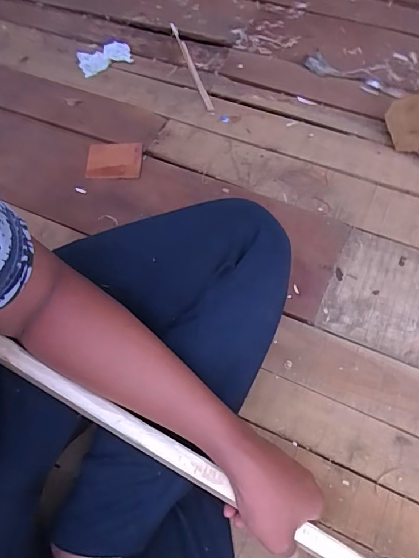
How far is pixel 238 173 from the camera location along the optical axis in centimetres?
78.2

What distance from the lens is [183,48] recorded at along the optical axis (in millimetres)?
963

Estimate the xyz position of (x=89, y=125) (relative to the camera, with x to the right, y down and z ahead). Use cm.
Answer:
(-24.5, -31.3, 85.9)

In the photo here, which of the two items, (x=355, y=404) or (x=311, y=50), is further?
(x=311, y=50)

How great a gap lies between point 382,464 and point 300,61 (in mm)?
787

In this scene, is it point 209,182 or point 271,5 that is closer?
point 209,182

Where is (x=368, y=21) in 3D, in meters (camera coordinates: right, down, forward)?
(0.369, -0.597, 0.974)

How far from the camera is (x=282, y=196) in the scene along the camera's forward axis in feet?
2.492

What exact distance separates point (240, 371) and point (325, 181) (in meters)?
0.454

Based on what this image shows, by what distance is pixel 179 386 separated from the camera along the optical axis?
1.270 feet

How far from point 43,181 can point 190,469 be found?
24.34 inches

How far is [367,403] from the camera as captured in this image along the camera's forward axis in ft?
1.884

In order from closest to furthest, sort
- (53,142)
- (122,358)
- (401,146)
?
(122,358) < (401,146) < (53,142)

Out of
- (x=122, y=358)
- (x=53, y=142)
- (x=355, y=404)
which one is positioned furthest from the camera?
(x=53, y=142)

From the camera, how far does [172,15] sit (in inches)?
39.74

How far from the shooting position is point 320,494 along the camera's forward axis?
40.7 cm

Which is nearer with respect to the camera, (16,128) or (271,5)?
(16,128)

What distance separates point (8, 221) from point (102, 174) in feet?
1.532

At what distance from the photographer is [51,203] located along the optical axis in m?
0.774

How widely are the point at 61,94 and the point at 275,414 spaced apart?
79.6 centimetres

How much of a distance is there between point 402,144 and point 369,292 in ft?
0.988

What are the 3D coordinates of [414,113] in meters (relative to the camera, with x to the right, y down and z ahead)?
(0.354, -0.286, 0.725)

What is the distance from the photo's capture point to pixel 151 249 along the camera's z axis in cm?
45.6
